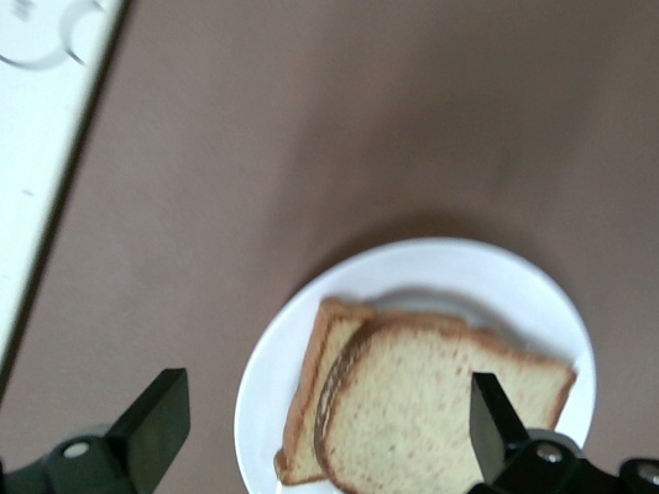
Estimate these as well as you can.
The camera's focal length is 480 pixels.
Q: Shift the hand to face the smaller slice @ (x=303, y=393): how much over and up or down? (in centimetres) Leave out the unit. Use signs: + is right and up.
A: -2.2, -5.3
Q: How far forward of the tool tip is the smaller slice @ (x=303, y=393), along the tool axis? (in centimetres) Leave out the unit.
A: 9.4
